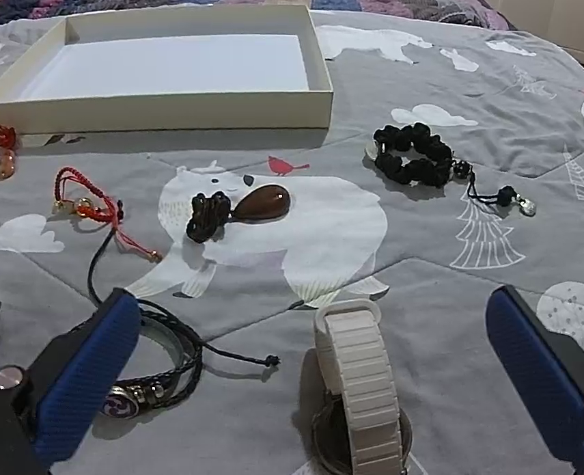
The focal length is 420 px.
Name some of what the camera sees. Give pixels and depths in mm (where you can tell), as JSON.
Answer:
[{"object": "white link-band watch", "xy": [359, 398]}, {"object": "shallow white cardboard tray", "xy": [146, 117], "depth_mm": 317}]

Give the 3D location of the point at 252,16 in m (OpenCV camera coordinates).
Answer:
(-0.052, -0.274, 0.472)

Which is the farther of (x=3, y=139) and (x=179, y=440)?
(x=3, y=139)

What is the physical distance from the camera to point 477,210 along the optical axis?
0.903 ft

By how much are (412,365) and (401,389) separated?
0.015 meters

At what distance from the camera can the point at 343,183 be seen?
292mm

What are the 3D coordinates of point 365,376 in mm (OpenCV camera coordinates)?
(28, 55, 158)

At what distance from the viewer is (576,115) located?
0.374 metres

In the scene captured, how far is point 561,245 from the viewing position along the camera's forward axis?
0.251 meters

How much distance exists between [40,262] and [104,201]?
2.42 inches

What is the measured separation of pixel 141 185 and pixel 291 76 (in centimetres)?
20.1

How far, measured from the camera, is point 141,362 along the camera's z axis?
195 mm

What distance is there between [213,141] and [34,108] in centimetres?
16.4

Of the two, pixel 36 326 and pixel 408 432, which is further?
pixel 36 326

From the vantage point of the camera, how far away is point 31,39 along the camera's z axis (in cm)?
48.0

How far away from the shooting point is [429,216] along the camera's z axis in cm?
27.0

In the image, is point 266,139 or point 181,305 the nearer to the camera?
point 181,305

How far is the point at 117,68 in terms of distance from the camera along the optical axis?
1.344ft
